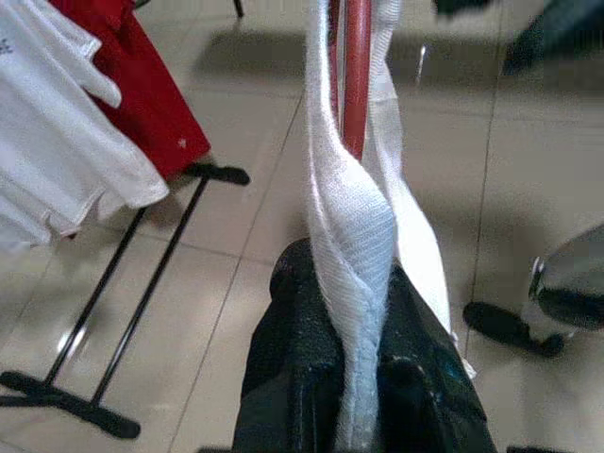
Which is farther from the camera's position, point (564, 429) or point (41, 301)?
point (41, 301)

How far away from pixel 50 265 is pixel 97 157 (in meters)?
0.550

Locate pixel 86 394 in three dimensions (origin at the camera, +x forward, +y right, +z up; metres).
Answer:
(0.881, -0.514, -0.382)

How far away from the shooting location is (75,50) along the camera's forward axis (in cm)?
55.9

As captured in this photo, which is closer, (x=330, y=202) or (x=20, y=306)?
(x=330, y=202)

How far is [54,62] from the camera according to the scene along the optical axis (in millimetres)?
547

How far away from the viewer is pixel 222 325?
0.894m

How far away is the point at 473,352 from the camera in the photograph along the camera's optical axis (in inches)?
31.13

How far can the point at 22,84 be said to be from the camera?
0.546m

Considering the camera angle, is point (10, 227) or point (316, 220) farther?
point (10, 227)

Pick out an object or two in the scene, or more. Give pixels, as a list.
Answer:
- red hanger rod (358, 75)

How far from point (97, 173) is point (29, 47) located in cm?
24.0

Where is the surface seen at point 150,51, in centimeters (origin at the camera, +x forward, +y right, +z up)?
(71.0, -29.5, 33.7)

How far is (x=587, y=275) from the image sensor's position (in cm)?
43.8

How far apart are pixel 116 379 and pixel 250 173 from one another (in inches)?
23.91

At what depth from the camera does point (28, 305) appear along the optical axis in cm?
101.2

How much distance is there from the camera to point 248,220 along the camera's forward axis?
0.997 m

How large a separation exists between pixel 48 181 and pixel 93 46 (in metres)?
0.245
